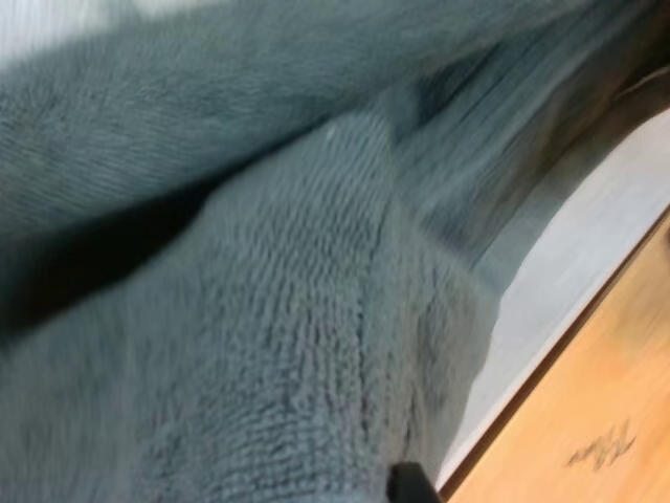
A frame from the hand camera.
point column 629, row 446 range from camera = 34.8 cm
depth at point column 621, row 464 = 34.3 cm
point column 588, row 226 range from camera = 33.8 cm
distance point column 621, row 464 to point column 628, row 151 = 17.1 cm
